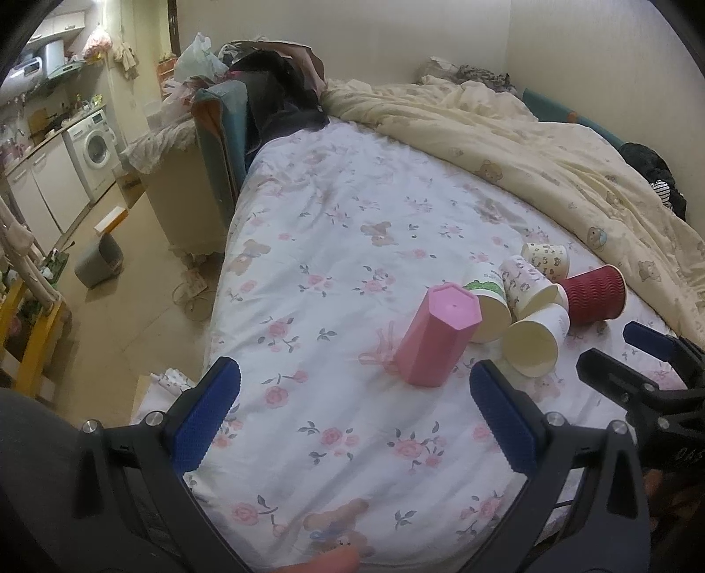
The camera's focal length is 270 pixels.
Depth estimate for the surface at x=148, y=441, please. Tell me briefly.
The surface at x=148, y=441 sits 0.05 m from the camera.
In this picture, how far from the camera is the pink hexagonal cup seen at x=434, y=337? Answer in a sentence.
The camera depth at the pink hexagonal cup seen at x=434, y=337 is 0.21 m.
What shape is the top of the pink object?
A hexagon
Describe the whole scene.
A gripper is held over a bed with a white sheet printed with pink flowers and teddy bears. A pink hexagonal object and several patterned paper cups sit on the sheet, with a cream bedspread bunched up behind them. To the left, a tiled floor leads to a kitchen area with a white washing machine.
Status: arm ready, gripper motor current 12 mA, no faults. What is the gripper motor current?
12 mA
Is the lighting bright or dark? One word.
Bright
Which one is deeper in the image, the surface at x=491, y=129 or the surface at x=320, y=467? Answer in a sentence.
Of the surface at x=320, y=467 and the surface at x=491, y=129, the more remote from the camera is the surface at x=491, y=129.
